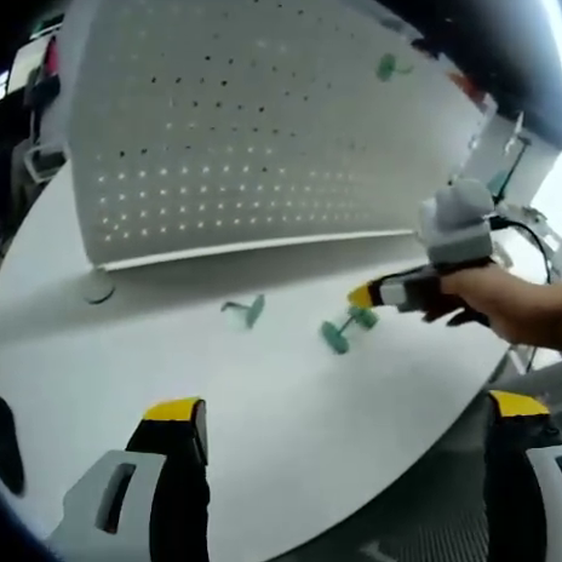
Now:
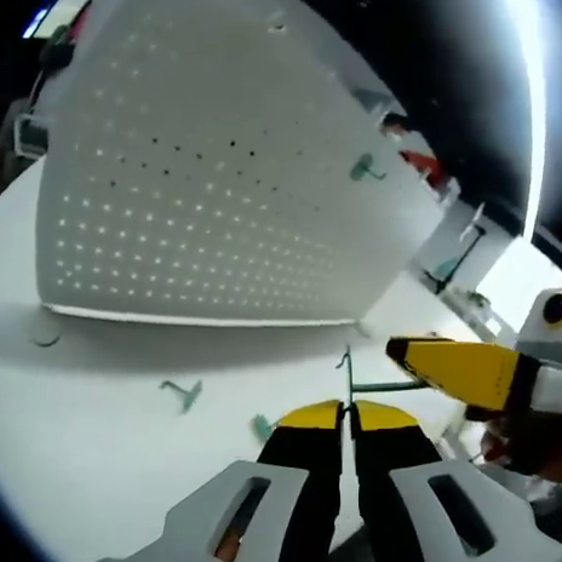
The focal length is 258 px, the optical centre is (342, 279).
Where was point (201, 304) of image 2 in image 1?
[254, 226]
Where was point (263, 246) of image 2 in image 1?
[306, 156]
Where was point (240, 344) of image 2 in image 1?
[300, 259]
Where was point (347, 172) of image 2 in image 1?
[372, 74]
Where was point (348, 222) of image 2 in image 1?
[385, 123]
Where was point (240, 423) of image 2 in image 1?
[309, 331]
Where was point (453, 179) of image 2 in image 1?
[488, 96]
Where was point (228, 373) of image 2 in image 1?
[291, 286]
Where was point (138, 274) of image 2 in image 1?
[186, 206]
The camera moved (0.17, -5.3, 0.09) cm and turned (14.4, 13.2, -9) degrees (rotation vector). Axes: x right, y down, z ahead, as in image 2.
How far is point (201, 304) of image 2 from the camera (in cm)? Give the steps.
Same point in image 1: (254, 226)
Lens distortion: too large to triangulate
Depth ≈ 32.9 cm
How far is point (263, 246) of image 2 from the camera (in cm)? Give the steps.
Same point in image 1: (306, 156)
Lens distortion: too large to triangulate
Depth ≈ 33.6 cm
